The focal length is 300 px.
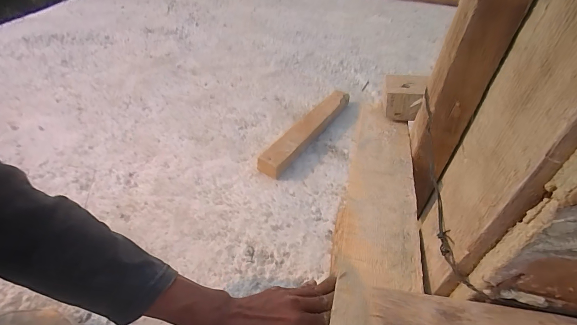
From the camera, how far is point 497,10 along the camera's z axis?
0.22 meters

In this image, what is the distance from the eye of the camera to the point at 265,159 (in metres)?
0.64

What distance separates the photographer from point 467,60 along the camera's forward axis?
246 mm

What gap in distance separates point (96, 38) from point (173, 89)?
0.50 m

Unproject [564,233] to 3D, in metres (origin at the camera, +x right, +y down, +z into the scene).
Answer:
(0.112, 0.029, 0.123)

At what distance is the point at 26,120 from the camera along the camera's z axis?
2.523 ft

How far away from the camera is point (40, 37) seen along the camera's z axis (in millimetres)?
1147

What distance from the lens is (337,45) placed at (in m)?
1.18

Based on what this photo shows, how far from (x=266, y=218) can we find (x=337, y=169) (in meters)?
0.21

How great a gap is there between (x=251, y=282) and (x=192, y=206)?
0.641ft

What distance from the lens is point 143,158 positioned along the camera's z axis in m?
0.68

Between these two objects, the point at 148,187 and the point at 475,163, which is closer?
the point at 475,163

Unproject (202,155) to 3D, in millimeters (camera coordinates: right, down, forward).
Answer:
(-198, -15, 694)

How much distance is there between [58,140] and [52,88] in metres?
0.28

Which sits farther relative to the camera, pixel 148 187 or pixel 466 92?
pixel 148 187

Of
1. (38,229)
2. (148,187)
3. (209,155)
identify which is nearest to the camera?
(38,229)

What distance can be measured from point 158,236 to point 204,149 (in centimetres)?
23.7

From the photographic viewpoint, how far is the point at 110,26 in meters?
1.23

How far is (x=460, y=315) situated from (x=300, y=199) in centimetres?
45.8

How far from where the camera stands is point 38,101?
33.06 inches

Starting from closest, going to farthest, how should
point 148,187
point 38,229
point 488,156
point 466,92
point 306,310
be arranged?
point 488,156 → point 466,92 → point 38,229 → point 306,310 → point 148,187

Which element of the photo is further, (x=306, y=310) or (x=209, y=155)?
(x=209, y=155)

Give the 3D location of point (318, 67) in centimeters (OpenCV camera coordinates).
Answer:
(10.1, -32.0, 101.7)
